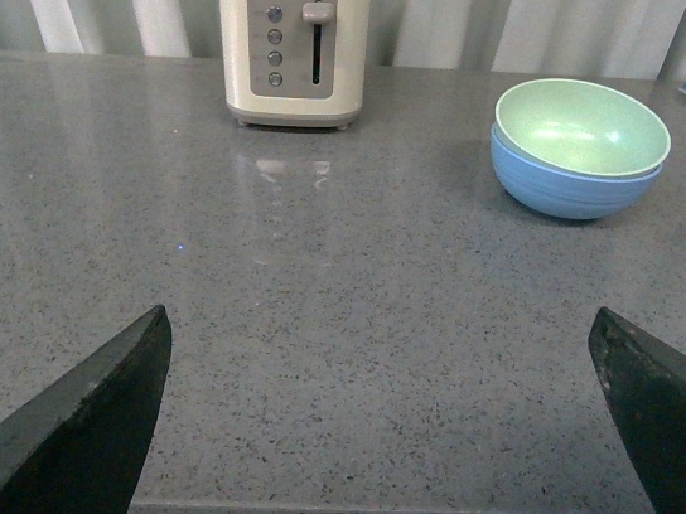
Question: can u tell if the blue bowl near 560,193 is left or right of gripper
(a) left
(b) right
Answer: b

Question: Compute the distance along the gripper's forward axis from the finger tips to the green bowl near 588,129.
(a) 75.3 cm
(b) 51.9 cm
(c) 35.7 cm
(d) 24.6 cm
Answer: c

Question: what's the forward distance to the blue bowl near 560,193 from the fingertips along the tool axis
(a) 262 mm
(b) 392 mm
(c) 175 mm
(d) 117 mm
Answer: a

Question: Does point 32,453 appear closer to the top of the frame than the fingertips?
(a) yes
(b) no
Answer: b

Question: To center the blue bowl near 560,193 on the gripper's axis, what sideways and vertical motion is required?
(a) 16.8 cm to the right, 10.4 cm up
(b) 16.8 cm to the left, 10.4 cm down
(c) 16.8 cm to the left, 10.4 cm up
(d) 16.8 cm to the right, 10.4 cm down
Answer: d

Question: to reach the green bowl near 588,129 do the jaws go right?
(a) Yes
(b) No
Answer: a

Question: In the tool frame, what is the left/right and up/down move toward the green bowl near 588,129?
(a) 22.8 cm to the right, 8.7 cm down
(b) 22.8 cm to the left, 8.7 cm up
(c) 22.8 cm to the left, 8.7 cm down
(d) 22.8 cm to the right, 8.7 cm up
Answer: a

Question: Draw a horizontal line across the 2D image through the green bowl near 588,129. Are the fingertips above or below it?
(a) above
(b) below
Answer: b

